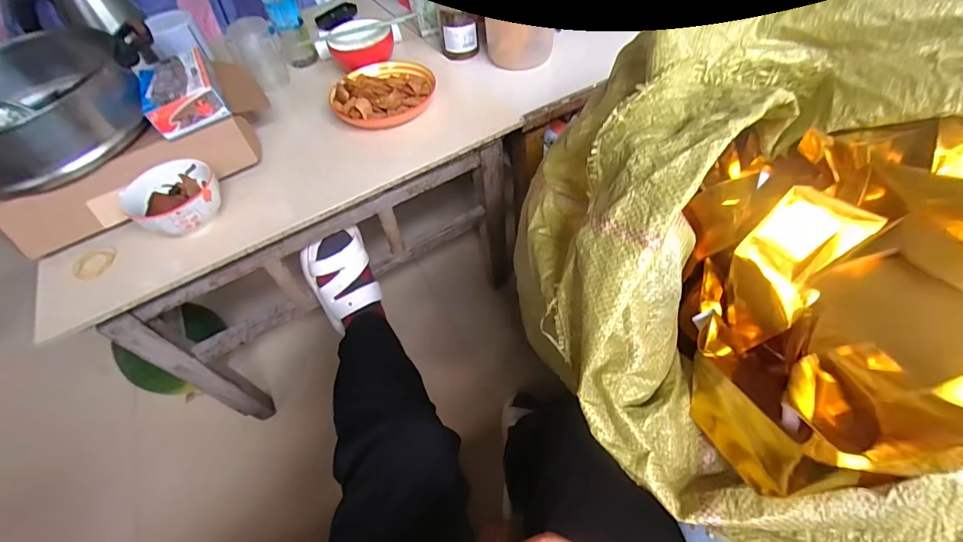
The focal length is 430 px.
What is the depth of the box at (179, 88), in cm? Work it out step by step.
Edges: (142, 109), (216, 77)
Actual span ≈ 14.1 cm
Span in pixels = √((216 − 142)² + (109 − 77)²) = 81 px
Depth = focal length × actual span ÷ span in pixels = 430 × 14.1 ÷ 81 = 74.9 cm
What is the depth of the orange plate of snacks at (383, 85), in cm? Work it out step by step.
Edges: (331, 108), (435, 81)
Actual span ≈ 21.1 cm
Span in pixels = √((435 − 331)² + (108 − 81)²) = 107 px
Depth = focal length × actual span ÷ span in pixels = 430 × 21.1 ÷ 107 = 84.8 cm
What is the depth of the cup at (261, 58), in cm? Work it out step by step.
Edges: (240, 18), (279, 87)
Actual span ≈ 17.8 cm
Span in pixels = √((279 − 240)² + (87 − 18)²) = 79 px
Depth = focal length × actual span ÷ span in pixels = 430 × 17.8 ÷ 79 = 96.9 cm
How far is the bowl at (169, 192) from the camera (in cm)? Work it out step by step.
Edges: (118, 196), (221, 196)
Actual span ≈ 16.1 cm
Span in pixels = 221 − 118 = 103 px
Depth = focal length × actual span ÷ span in pixels = 430 × 16.1 ÷ 103 = 67.2 cm
